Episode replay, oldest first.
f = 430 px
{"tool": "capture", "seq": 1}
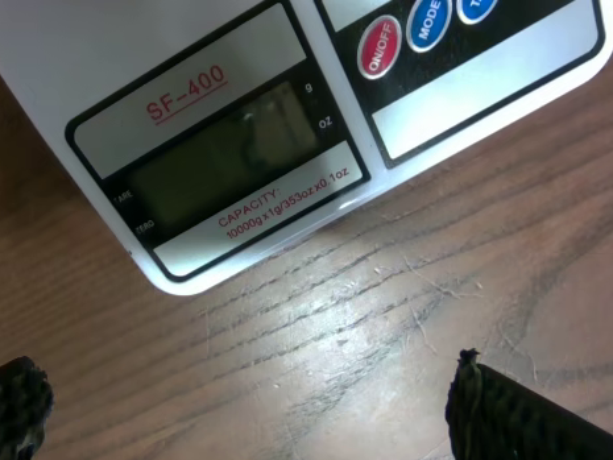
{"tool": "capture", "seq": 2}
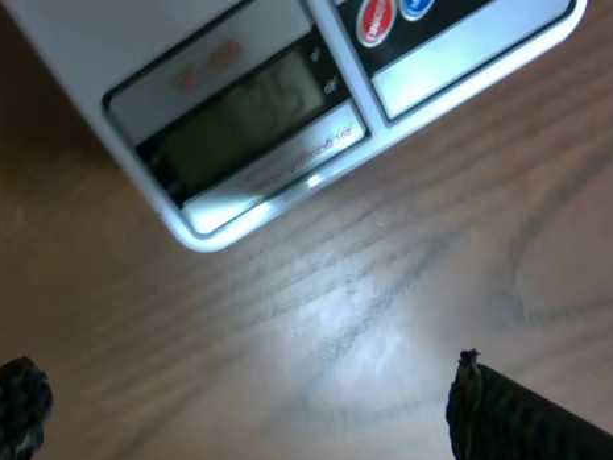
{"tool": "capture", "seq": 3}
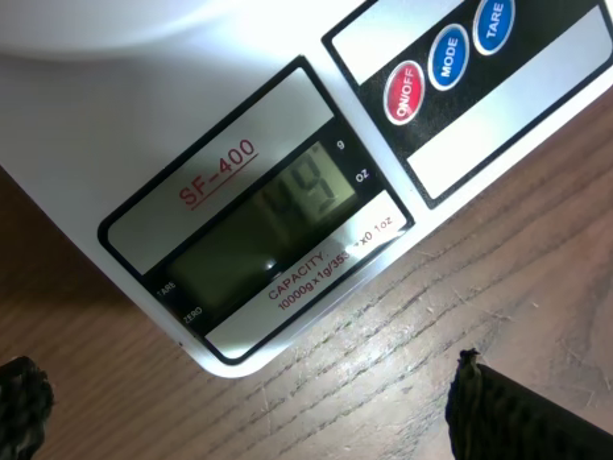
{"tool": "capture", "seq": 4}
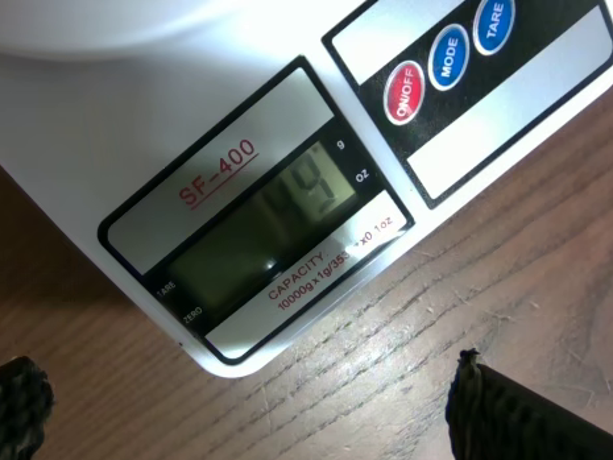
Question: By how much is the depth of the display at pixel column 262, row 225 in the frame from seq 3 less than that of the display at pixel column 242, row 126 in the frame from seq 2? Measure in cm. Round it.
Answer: 2 centimeters.

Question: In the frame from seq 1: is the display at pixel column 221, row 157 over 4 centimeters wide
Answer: No.

